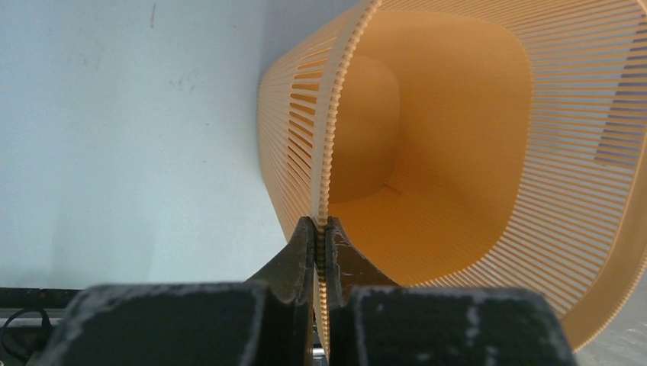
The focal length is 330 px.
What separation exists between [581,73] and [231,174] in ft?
1.179

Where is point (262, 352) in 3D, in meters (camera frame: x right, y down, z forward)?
(-0.007, 0.018, 0.034)

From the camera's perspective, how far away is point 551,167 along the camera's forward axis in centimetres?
26.8

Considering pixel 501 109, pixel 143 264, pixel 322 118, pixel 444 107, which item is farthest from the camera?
pixel 143 264

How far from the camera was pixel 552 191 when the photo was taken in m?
0.264

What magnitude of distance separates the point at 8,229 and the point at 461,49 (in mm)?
484

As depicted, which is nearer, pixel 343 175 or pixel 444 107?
pixel 444 107

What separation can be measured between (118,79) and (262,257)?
271mm

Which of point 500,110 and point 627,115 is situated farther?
point 500,110

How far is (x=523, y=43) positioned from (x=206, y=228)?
1.265ft

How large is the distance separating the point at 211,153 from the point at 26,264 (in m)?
0.224

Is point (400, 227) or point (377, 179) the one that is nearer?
point (400, 227)

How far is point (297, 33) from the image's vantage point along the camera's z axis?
0.411 metres

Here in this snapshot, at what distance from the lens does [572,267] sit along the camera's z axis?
0.784ft

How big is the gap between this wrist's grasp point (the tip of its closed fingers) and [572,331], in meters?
0.204

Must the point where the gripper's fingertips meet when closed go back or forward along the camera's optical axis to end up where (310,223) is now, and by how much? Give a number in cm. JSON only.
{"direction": "back", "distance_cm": 2.0}

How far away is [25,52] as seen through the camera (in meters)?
0.313

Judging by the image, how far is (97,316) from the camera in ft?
0.103

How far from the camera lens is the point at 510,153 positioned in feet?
0.971

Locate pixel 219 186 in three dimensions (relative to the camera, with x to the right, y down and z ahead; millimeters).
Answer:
(-132, 2, 409)

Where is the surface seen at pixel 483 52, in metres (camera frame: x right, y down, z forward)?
(0.142, -0.118, 0.291)

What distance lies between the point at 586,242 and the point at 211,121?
0.380 m

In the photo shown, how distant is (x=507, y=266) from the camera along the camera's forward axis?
0.269 meters

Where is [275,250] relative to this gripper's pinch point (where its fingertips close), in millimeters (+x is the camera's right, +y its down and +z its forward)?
(-67, 74, 306)

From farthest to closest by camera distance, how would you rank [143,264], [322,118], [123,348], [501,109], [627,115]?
1. [143,264]
2. [501,109]
3. [627,115]
4. [322,118]
5. [123,348]

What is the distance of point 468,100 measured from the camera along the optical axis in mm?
324

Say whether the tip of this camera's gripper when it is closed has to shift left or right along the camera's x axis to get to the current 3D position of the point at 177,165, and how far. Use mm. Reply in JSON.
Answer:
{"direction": "left", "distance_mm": 173}
